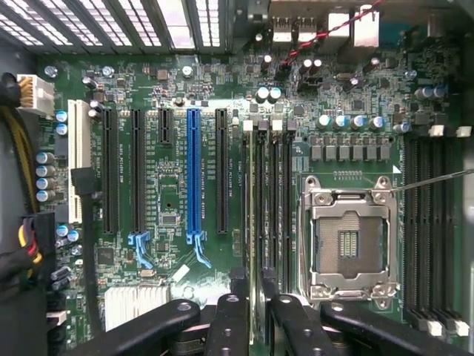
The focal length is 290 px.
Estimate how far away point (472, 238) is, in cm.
21.9
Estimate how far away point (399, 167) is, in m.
0.223
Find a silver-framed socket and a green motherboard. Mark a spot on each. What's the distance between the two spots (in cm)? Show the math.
Silver-framed socket: pixel (349, 240), depth ≈ 22.0 cm
Green motherboard: pixel (171, 185), depth ≈ 21.7 cm
Offset across the image ≈ 14.0 cm
Depth offset = 22.0 - 21.7 = 0.3 cm
Total distance = sqrt(offset across the image^2 + depth offset^2) = sqrt(14.0^2 + 0.3^2) = 14.0 cm
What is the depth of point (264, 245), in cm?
21.7
